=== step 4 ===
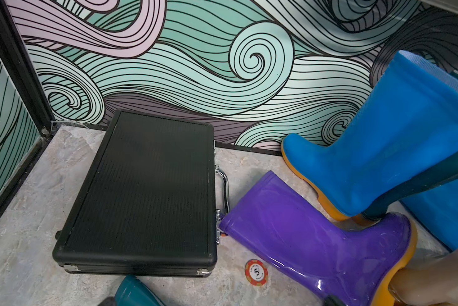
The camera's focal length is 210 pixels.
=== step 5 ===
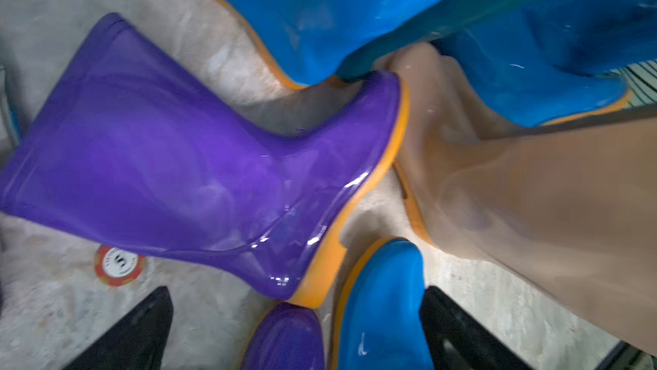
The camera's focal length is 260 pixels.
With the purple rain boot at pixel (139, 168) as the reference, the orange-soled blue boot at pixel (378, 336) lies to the right in the picture.
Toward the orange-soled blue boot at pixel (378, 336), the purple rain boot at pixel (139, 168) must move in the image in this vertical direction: down.
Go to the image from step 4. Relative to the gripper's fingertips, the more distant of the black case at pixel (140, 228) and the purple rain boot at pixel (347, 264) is the purple rain boot.
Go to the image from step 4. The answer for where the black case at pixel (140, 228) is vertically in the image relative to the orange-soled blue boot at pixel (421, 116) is down.
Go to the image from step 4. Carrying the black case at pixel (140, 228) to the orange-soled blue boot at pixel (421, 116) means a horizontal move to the right in the frame.
